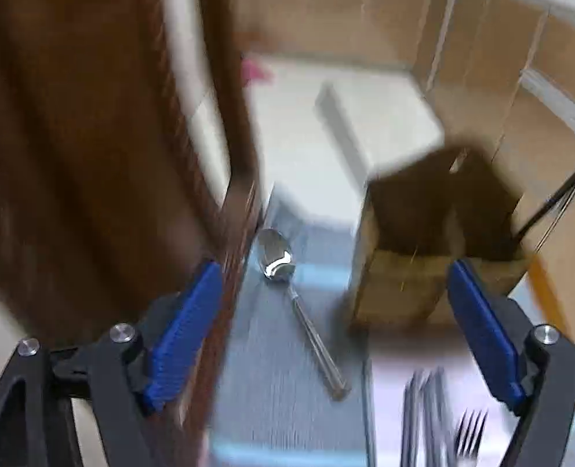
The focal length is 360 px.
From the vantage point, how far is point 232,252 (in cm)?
30.7

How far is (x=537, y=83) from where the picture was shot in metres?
0.76

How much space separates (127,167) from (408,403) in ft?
1.00

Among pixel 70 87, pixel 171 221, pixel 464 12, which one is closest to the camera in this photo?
pixel 70 87

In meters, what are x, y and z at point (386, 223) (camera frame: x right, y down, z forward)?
(0.088, -0.008, 0.308)

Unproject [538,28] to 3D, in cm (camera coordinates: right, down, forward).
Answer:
(72.5, -57.4, 71.5)

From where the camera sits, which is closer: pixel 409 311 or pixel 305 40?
pixel 409 311

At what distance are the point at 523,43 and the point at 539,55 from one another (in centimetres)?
11.0

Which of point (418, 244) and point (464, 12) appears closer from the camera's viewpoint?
point (418, 244)

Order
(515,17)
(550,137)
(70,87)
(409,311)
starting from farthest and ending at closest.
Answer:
1. (515,17)
2. (550,137)
3. (409,311)
4. (70,87)

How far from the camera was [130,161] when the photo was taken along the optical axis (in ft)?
0.54

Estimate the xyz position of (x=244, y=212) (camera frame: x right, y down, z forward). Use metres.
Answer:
(-0.041, -0.019, 0.343)

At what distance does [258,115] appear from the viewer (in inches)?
58.92

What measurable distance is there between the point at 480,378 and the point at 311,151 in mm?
1136

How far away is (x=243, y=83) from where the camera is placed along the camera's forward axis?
30.9cm

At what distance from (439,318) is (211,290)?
0.27 m

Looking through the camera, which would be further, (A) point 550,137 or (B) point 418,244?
(A) point 550,137

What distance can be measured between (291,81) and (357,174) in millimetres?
832

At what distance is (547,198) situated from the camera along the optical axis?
74.8 centimetres

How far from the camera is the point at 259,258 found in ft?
1.30

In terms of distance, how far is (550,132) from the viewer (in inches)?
28.28

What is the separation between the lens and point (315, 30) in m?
1.88

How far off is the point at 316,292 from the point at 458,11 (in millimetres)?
1542
